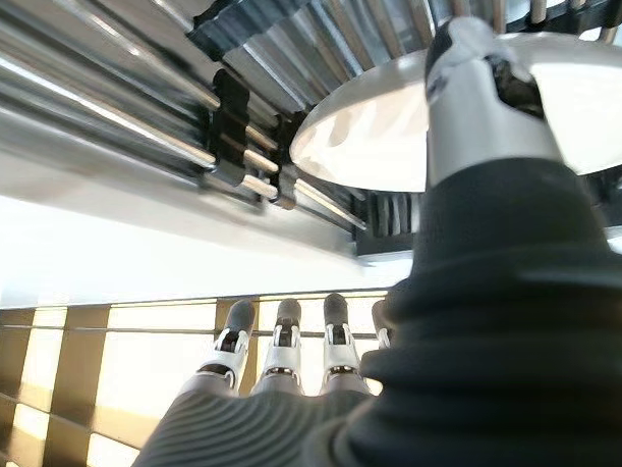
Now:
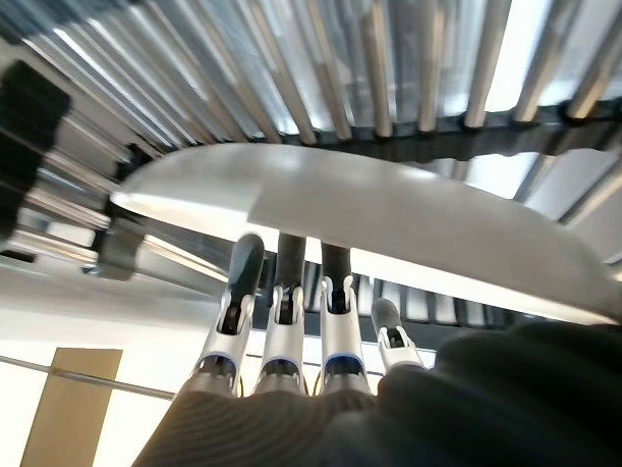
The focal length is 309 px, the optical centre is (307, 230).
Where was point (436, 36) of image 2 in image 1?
out of view
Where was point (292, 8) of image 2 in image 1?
out of view
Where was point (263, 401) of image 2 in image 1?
on the gripper
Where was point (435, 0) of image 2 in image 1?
out of view
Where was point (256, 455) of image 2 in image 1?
on the gripper
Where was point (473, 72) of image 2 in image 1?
out of view
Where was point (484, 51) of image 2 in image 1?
out of view
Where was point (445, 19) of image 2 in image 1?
out of view
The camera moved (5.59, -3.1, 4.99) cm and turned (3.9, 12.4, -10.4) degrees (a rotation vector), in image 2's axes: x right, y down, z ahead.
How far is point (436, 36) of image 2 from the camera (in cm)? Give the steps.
Same point in image 1: out of view, so can't triangulate
Depth by eye: about 8.2 cm
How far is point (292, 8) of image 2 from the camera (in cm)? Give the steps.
Same point in image 1: out of view, so can't triangulate
Depth by eye: about 8.1 cm
